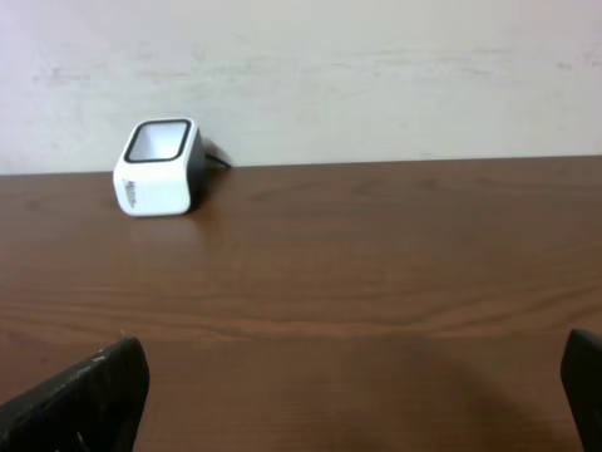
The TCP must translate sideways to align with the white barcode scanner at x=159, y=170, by 22.1 centimetres to the left.
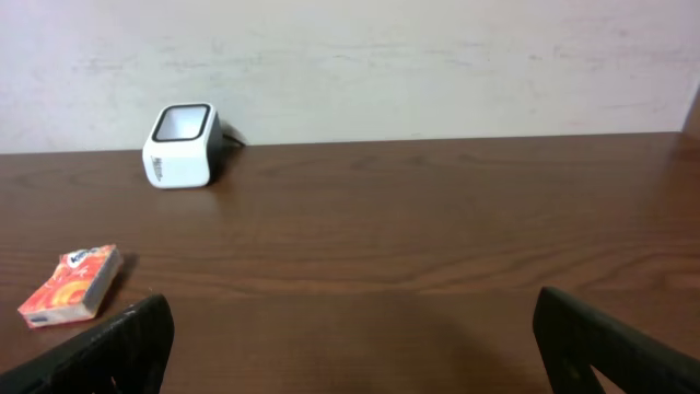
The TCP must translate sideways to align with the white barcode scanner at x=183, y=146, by 22.2 centimetres to the left.
